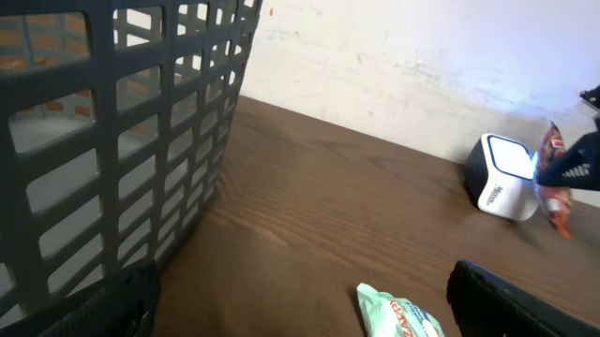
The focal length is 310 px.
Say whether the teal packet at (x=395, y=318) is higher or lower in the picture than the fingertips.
Lower.

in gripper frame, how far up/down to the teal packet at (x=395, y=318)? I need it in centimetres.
13.8 centimetres down.

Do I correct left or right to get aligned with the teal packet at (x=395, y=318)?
Right.

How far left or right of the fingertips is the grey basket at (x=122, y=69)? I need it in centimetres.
6.5 centimetres left.

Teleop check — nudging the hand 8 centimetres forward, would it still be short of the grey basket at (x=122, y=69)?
No.

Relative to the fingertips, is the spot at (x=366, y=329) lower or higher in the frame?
Lower.

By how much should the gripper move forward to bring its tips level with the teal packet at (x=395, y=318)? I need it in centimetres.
Around 9.1 centimetres.

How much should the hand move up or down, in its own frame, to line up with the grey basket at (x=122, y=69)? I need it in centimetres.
5.6 centimetres up.

